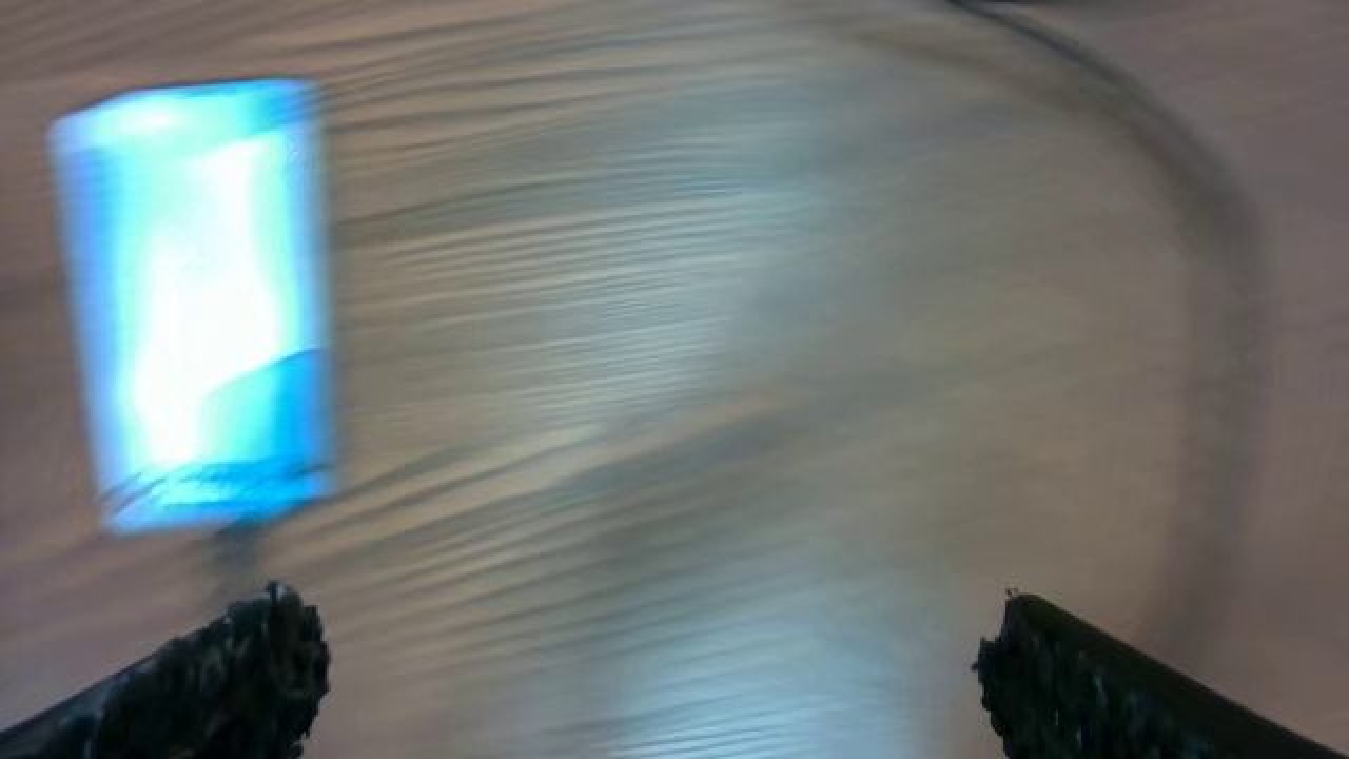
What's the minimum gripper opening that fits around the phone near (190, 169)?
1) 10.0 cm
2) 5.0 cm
1

